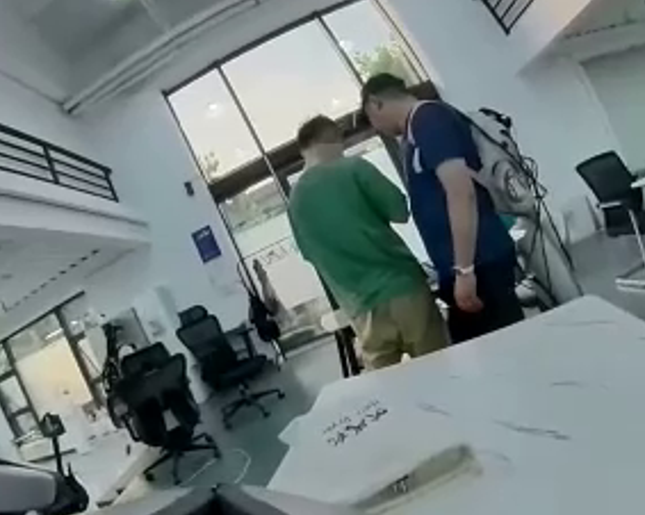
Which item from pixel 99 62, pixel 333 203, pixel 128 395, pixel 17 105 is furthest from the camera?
pixel 99 62

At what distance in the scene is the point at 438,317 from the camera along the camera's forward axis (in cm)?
144.4

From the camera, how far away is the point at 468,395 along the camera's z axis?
597 millimetres

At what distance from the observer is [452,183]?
1180 mm

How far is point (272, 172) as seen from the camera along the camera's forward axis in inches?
191.70

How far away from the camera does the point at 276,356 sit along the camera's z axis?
456.9cm

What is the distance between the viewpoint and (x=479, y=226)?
48.80 inches

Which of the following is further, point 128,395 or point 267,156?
point 267,156

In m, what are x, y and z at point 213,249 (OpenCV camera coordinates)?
(-1.481, -0.135, 4.589)

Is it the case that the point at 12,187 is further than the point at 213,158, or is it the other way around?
the point at 213,158

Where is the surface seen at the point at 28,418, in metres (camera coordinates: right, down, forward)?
(-5.071, 2.780, 4.162)

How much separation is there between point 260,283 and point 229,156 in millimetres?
1941

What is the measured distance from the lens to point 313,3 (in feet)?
16.042

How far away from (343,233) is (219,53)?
488.7 cm

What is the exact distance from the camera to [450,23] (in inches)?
187.80

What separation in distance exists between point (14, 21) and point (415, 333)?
5.809 m

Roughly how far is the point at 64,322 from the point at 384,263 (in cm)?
536.0

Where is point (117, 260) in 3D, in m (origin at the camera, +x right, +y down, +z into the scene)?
(-2.985, -0.024, 4.488)

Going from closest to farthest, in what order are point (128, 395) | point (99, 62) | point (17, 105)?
point (128, 395) < point (17, 105) < point (99, 62)

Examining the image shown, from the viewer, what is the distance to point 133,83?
4413mm

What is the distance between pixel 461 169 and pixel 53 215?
3247 millimetres

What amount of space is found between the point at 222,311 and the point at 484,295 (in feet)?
12.624

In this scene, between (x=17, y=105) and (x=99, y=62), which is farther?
(x=99, y=62)
